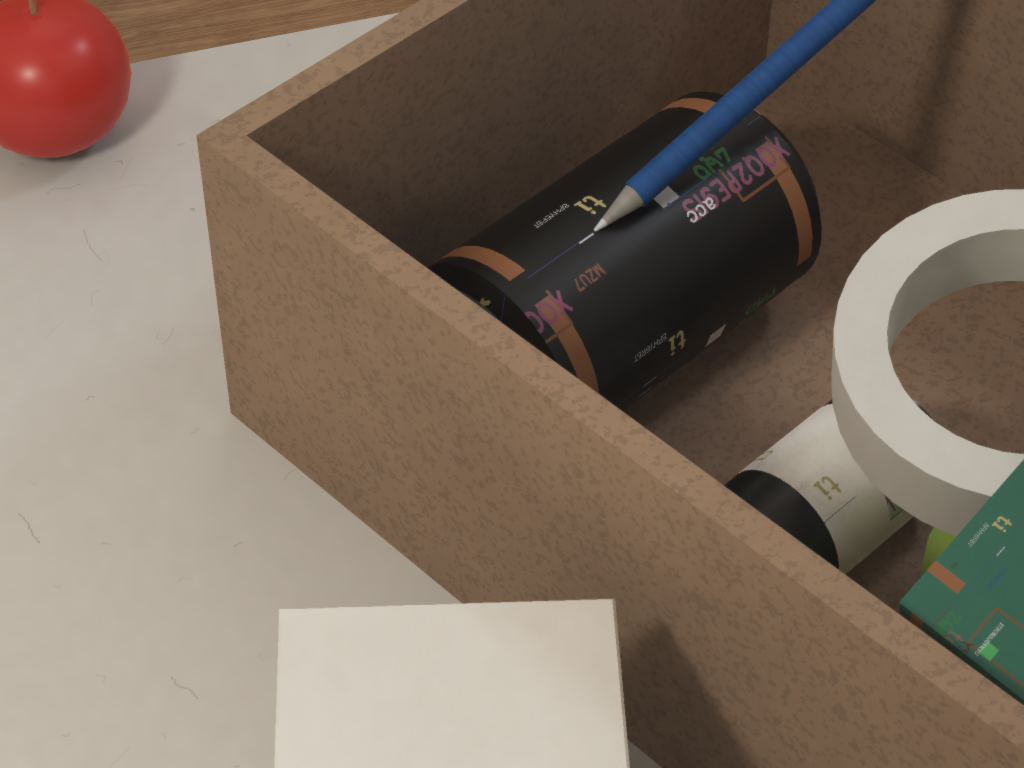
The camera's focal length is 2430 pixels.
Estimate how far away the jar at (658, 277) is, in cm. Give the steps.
Physical size: about 7.0 cm
Endpoints: (582, 164), (705, 347)
Apparent size = sqrt((705 - 582)^2 + (347 - 164)^2) = 220 px
Distance = focal length * physical size / apparent size = 2430 * 7.0 / 220 = 77.3 cm
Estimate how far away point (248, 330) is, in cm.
74.6
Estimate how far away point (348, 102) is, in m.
0.728
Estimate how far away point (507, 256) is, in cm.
73.3
